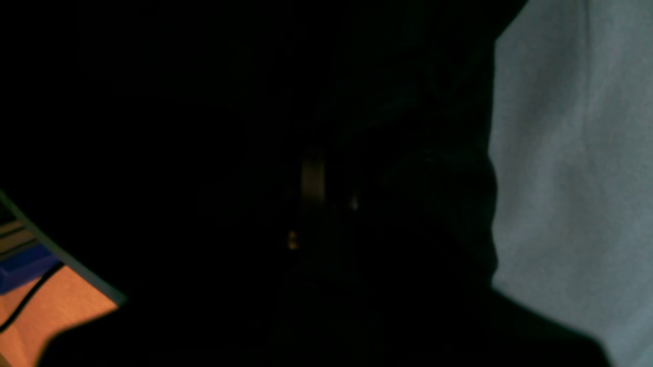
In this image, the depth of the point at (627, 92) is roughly 142 millimeters.
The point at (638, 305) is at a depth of 165 millimeters.
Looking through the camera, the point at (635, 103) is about 143 millimeters away.
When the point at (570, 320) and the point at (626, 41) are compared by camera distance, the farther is the point at (570, 320).
